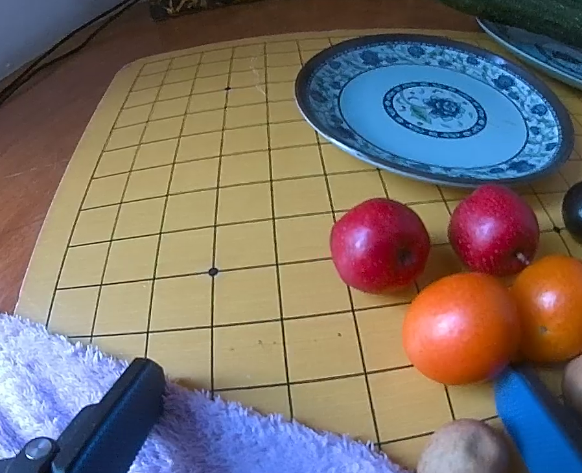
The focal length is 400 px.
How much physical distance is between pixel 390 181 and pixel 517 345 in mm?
94

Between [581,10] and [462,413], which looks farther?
[581,10]

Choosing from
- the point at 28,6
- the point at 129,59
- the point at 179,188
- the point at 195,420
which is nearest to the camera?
the point at 195,420

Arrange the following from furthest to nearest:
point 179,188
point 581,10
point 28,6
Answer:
point 28,6 → point 581,10 → point 179,188

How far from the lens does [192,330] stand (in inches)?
5.05

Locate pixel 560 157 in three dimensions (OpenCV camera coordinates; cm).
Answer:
(12.2, -3.8, 14.8)

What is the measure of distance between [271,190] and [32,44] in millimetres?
405

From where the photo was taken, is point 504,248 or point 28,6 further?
point 28,6

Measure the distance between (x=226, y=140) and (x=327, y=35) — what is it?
5.65 inches

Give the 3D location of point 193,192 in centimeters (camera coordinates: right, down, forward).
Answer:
(-4.3, -2.0, 17.2)

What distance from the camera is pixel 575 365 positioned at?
0.088 meters

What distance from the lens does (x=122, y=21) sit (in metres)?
0.376

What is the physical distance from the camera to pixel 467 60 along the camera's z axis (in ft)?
0.723

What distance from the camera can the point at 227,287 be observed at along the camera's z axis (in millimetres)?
138

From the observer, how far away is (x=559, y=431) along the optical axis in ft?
0.204

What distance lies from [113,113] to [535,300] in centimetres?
24.7

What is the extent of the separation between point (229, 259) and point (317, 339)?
0.151 ft

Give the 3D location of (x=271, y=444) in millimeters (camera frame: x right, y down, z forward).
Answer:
(-6, 55, 95)

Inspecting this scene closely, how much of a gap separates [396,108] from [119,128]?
158 mm

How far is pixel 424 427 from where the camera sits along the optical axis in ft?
0.330

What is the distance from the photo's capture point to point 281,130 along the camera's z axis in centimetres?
19.5

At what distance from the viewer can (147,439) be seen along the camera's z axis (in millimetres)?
97
